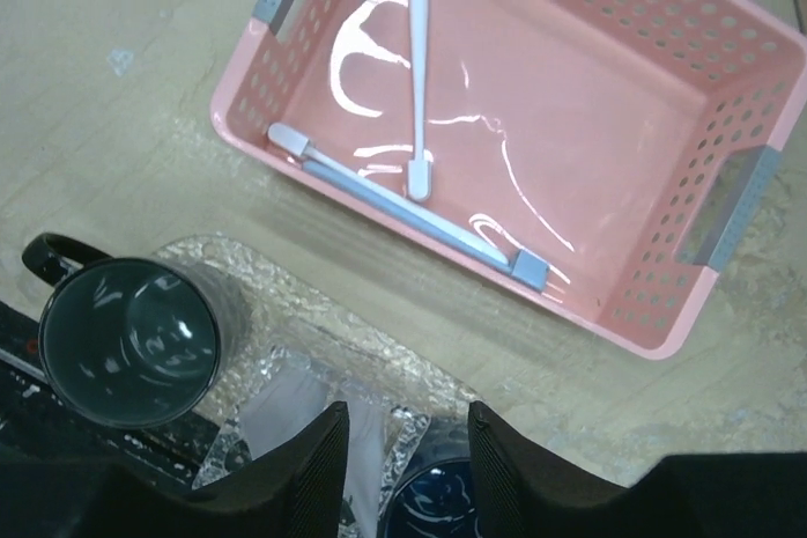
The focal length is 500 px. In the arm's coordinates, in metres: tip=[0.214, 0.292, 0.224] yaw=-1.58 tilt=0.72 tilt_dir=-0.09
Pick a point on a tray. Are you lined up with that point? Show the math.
Tray: at (300, 303)
Where the gripper would land if lowered straight down: (388, 329)
Error right in the picture: about -0.061 m
Error up in the picture: about 0.019 m
Picture right, in the arm's axes = (cos(yaw), sin(yaw)) = (cos(-1.58), sin(-1.58)) = (-0.009, -1.000)
Picture up, in the arm's axes = (-sin(yaw), cos(yaw)) = (1.000, -0.009)
Move = error right * picture right + error up * picture up = -0.061 * (-0.009, -1.000) + 0.019 * (1.000, -0.009) = (0.020, 0.061) m
Target = tip + move = (0.214, 0.292) + (0.020, 0.061) = (0.234, 0.353) m
Length of the move = sqrt(0.020^2 + 0.061^2) = 0.064 m
Lined up (within 0.02 m)? 0.064 >= 0.02, so no
